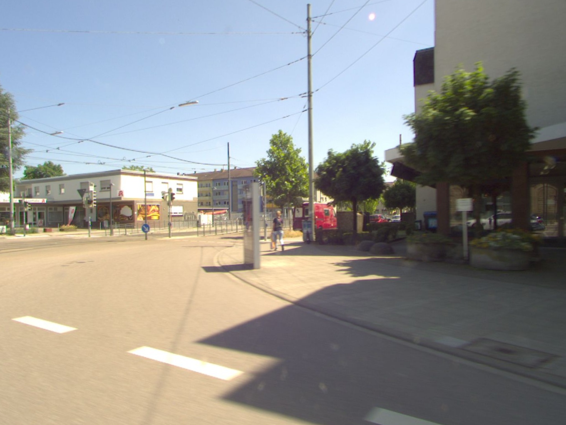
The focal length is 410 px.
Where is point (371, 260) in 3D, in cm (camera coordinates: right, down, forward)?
(265, 138, 1242)

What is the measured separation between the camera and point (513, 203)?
1455 cm

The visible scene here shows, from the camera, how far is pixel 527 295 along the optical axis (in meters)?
7.13

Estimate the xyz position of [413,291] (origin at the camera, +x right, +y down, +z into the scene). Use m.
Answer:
(2.41, 1.41, 7.70)

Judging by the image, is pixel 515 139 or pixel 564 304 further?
pixel 515 139

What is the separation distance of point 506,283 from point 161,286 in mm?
7078

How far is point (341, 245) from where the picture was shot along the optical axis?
1810 centimetres

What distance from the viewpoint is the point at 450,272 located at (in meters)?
9.52

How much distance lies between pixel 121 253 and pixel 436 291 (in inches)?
535

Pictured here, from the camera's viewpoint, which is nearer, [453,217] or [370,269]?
[370,269]

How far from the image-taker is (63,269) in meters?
11.9

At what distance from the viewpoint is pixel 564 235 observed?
45.6ft

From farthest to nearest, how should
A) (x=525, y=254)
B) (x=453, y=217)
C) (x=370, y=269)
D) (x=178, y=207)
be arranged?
(x=178, y=207)
(x=453, y=217)
(x=370, y=269)
(x=525, y=254)

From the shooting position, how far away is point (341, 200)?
19.0m

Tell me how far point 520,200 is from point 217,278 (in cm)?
1086

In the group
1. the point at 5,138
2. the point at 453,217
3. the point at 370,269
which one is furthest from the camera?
the point at 5,138

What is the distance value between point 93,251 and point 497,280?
54.2 feet

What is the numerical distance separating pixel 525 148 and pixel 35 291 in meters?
11.4

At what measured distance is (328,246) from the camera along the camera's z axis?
699 inches

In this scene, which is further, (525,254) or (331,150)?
(331,150)

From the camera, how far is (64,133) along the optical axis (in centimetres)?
3372

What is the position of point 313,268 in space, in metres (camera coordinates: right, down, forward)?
(0.81, 1.46, 11.13)

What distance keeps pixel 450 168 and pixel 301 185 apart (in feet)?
62.0
